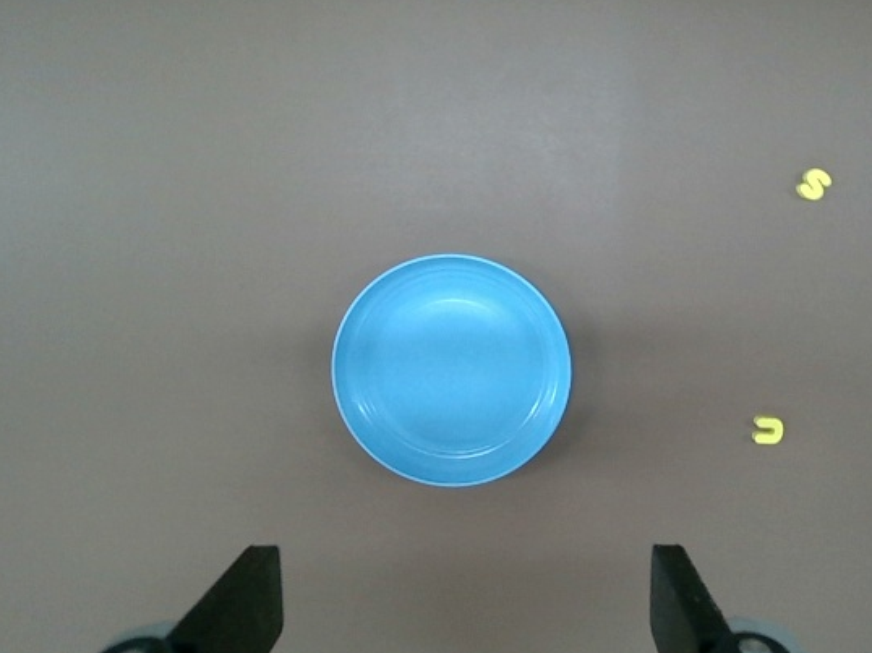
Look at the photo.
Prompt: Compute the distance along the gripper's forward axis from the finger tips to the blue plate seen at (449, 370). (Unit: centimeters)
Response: Roughly 37.6 centimeters

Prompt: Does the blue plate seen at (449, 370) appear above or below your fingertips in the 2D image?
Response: Above

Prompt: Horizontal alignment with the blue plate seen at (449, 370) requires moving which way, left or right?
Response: Left

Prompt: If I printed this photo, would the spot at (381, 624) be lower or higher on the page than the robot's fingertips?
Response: Lower

